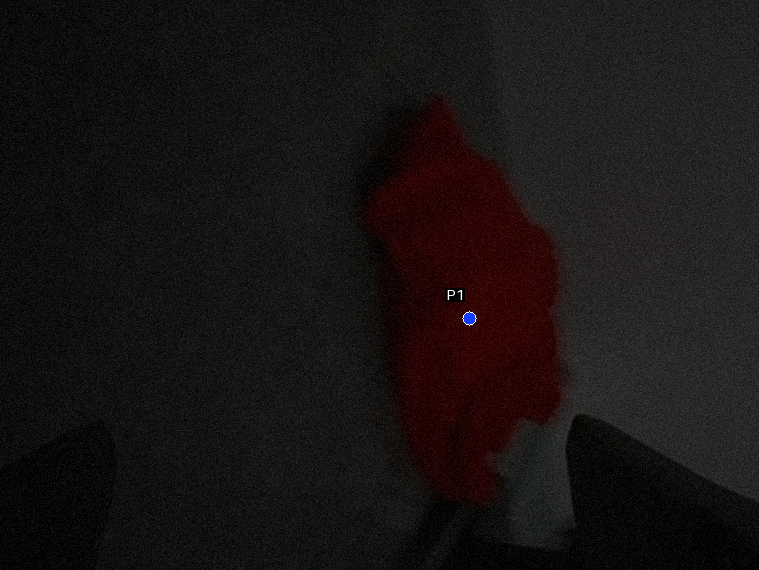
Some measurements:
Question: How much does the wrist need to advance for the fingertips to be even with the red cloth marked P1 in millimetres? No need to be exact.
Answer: 228mm

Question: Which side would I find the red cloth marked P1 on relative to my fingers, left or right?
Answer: Right

